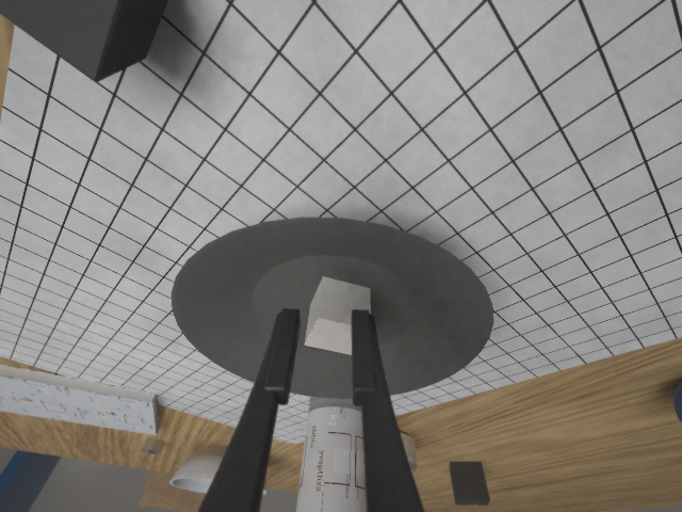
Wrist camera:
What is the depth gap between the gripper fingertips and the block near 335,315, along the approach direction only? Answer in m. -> 0.027 m.
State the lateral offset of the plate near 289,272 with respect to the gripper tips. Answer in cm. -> Left by 2.3 cm.
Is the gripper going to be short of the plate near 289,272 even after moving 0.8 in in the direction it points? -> Yes.
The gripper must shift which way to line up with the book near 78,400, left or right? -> Left.
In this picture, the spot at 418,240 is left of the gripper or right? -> Right.
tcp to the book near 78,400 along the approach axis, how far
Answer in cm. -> 9.0 cm.
